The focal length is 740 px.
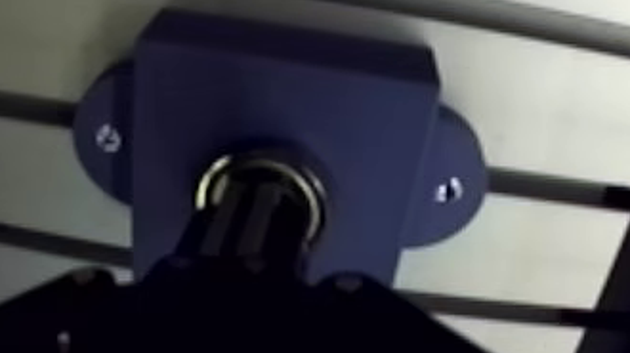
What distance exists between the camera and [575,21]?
193 millimetres

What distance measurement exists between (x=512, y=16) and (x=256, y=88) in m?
0.074

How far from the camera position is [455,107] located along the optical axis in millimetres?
202

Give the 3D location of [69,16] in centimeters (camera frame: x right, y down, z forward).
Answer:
(-7.0, -4.4, 19.6)

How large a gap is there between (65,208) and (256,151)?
8.7cm

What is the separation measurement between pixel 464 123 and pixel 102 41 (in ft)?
0.343

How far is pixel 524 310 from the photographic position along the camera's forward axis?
0.246 m

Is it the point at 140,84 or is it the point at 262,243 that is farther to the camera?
the point at 140,84

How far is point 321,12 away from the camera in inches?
7.54

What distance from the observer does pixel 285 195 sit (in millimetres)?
173

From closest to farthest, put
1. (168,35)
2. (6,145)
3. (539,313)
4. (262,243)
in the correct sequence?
(262,243) < (168,35) < (6,145) < (539,313)

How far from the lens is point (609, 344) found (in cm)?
24.5

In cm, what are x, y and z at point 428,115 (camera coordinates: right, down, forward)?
(2.7, -1.5, 17.5)

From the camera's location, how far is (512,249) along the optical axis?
0.226 meters

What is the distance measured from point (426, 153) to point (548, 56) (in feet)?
0.142

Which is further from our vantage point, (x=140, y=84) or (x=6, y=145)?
(x=6, y=145)

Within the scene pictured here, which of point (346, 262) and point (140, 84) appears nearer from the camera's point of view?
point (140, 84)

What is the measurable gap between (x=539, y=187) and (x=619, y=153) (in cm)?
2.8

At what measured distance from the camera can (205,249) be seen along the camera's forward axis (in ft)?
0.488

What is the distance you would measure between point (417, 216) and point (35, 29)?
0.403 feet

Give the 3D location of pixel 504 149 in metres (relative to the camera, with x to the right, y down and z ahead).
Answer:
(0.055, -0.008, 0.208)

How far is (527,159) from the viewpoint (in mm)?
209

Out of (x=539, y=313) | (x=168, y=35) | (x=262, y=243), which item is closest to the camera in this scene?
(x=262, y=243)
